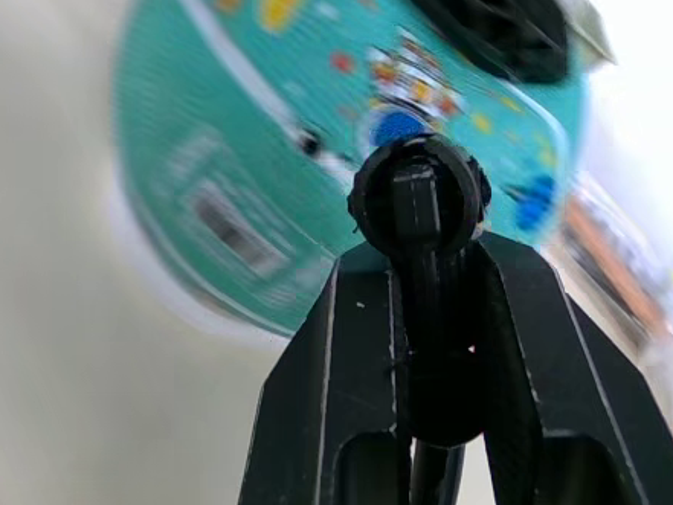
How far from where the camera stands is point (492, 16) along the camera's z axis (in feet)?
0.483

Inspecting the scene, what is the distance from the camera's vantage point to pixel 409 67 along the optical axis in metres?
0.154

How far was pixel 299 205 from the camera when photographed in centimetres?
15.9

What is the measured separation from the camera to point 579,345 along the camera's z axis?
6.6 centimetres

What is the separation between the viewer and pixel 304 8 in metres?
0.152

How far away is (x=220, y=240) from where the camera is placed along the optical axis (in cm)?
17.2

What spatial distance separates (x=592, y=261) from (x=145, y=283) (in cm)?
41.7

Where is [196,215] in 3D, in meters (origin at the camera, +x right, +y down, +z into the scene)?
(-0.040, -0.010, 0.172)

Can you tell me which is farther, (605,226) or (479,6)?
(605,226)

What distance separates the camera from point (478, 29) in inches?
5.94

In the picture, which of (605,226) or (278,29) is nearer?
(278,29)

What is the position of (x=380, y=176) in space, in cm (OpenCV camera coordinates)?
(0.6, -1.1, 8.3)

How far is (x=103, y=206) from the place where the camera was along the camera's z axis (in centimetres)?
22.6

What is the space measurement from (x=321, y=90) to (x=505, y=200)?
0.062 meters

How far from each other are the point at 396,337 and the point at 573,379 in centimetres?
2.0

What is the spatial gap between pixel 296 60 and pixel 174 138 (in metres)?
0.042

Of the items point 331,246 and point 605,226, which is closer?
point 331,246
